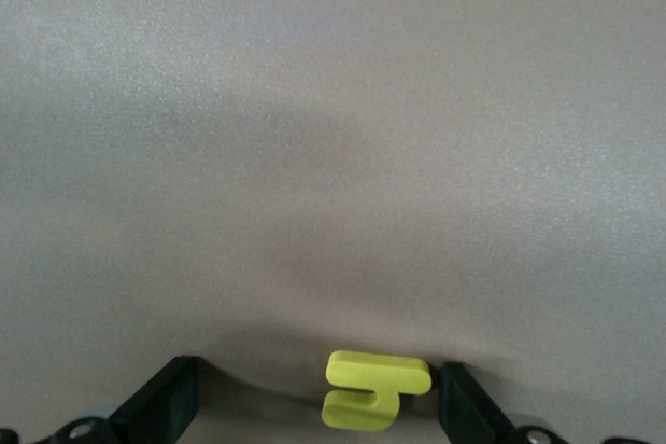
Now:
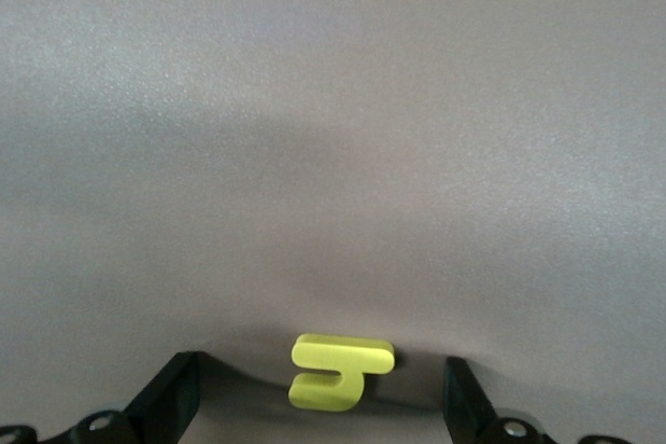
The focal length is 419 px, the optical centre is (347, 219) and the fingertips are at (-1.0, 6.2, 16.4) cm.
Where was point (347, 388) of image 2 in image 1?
[383, 408]
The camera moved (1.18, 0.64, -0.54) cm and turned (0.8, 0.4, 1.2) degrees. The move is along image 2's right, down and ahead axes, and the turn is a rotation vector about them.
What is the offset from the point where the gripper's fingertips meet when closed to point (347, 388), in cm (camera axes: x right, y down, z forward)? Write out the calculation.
Match in image 1: (383, 408)
Lens distortion: small
Corrected for the turn = (383, 408) rotated by (-0.8, -0.4, -1.2) degrees = (384, 414)
Parallax in x = 384 - 347 = 37 px
Pixels from centre = 384 - 347 = 37 px
Depth = (focal length * move right - pixels from centre * move ahead) / parallax = (419 * 1.18 - 37 * (-0.54)) / 37 = (494.42 - (-19.98)) / 37 = 514.4 / 37 = 13.9 cm
Right of the camera = (x - centre x) * depth / focal length = (347 - 347) * 13.9 / 419 = 0.0 cm
Down from the camera = (y - centre y) * depth / focal length = (388 - 219) * 13.9 / 419 = 5.6 cm
Offset = (right, down, depth) - fingertips = (0.0, 5.6, 13.9) - (-1.0, 6.2, 16.4) = (1.0, -0.6, -2.5) cm
Between the fingers? yes
